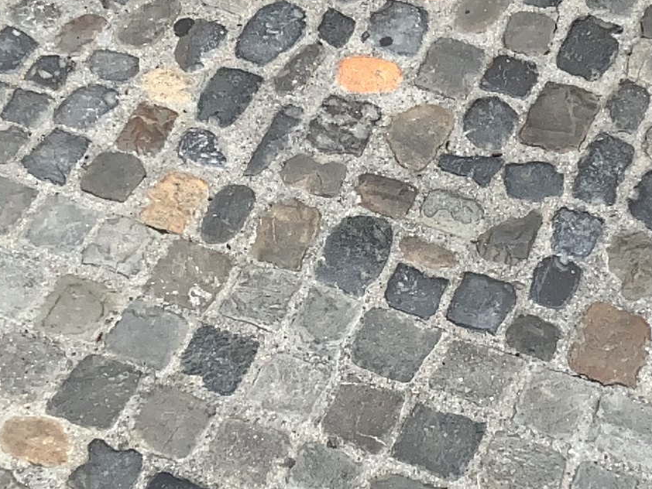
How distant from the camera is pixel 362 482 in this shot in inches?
59.7

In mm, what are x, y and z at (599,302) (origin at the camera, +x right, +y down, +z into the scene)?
(372, 79, 1656)

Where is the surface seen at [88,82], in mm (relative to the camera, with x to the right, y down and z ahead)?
(-365, -249, 1929)

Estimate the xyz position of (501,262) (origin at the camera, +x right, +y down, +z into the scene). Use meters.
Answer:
(0.24, 0.02, 1.70)

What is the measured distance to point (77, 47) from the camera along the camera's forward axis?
197 centimetres

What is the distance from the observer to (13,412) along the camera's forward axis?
159 cm

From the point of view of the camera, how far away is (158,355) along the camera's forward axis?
5.39 feet

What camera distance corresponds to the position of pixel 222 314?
5.50ft

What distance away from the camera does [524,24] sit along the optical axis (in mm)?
1966

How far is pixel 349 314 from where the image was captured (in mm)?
1664

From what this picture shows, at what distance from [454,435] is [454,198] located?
14.8 inches

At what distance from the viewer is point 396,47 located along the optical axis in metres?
1.94

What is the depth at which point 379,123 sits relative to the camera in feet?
6.08
